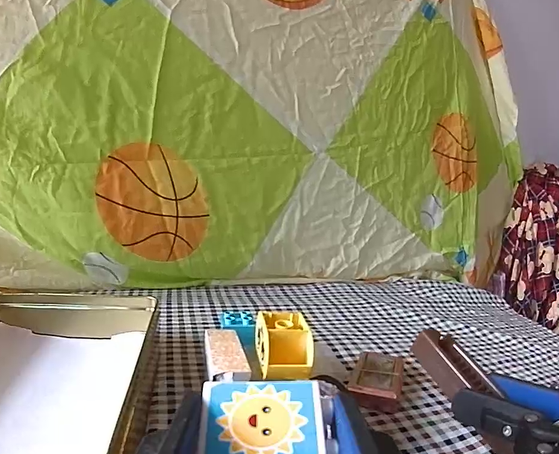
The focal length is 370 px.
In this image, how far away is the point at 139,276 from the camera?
481 mm

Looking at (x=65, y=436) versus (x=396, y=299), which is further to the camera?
(x=396, y=299)

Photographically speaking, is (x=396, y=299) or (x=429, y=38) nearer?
(x=396, y=299)

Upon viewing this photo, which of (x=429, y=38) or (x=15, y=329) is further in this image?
(x=429, y=38)

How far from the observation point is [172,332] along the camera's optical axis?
0.370 metres

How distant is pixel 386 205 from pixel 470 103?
0.318m

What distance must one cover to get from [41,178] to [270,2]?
40.4 centimetres

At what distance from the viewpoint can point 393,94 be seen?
0.586m

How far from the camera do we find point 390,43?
0.573 m

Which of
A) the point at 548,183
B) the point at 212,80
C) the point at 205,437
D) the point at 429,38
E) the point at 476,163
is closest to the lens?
the point at 205,437

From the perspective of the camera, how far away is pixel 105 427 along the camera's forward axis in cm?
19.2

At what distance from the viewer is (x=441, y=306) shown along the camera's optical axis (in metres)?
0.522

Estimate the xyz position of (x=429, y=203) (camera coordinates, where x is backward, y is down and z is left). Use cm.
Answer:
(-64.0, -5.3, -27.4)

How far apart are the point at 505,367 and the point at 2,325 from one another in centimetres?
54.4

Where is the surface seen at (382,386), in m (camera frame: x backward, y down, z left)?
(-0.258, 0.121, -0.082)

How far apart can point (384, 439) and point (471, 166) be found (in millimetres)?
703

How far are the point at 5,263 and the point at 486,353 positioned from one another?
0.637 m

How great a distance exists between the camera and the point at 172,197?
46.9 centimetres

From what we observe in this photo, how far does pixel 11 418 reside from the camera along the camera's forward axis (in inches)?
6.94

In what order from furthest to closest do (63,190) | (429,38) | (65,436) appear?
1. (429,38)
2. (63,190)
3. (65,436)

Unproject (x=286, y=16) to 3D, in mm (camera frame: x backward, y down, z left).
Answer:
(-498, -326, -12)

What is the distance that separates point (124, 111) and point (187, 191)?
0.453 feet

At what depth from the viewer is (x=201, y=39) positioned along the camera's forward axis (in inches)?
17.91
